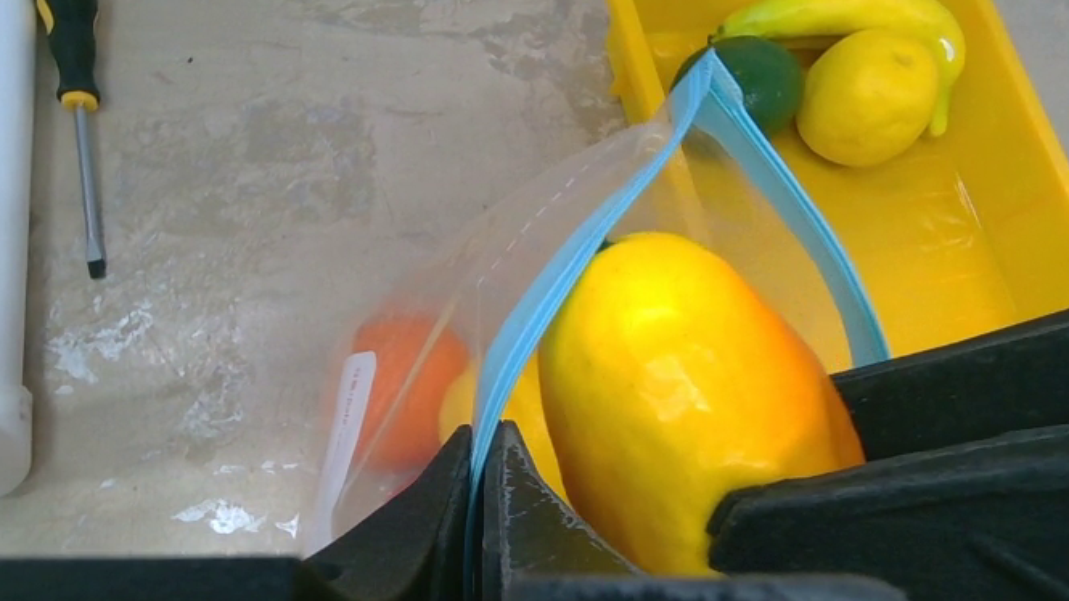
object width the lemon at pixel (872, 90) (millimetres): 71
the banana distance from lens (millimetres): 406
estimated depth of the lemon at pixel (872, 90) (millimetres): 390
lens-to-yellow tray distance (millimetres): 447
